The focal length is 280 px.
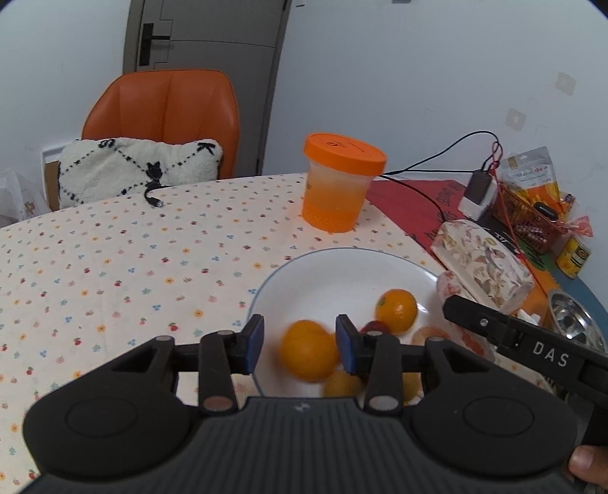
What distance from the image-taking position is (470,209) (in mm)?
524

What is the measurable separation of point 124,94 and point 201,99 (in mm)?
243

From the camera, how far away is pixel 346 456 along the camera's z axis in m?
0.04

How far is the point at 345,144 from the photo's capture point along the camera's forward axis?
1.095ft

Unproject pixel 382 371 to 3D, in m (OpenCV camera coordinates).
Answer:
(0.024, 0.035, 0.076)

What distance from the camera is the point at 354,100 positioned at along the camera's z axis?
104.3cm

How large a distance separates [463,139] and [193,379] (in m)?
0.90

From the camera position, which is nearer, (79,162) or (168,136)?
(79,162)

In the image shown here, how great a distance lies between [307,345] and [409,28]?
3.561ft

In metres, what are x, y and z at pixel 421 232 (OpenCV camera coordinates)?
(0.188, -0.033, 0.415)

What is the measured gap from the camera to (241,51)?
127.2 centimetres

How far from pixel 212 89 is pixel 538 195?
90.3 centimetres

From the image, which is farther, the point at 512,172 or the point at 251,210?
the point at 512,172

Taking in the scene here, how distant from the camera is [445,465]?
3.8 cm

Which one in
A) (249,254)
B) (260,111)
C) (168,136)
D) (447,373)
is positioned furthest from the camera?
(260,111)

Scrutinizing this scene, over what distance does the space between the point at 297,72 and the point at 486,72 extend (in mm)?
1033

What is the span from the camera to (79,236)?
264mm

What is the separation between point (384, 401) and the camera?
0.06 metres

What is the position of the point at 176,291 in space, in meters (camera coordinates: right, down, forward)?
(-0.114, 0.035, 0.239)

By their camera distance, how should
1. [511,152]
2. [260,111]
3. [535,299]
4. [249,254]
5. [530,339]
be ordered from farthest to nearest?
1. [260,111]
2. [511,152]
3. [535,299]
4. [249,254]
5. [530,339]

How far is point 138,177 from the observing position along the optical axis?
60.9 centimetres

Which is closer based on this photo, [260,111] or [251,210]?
[251,210]

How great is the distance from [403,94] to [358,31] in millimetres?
392
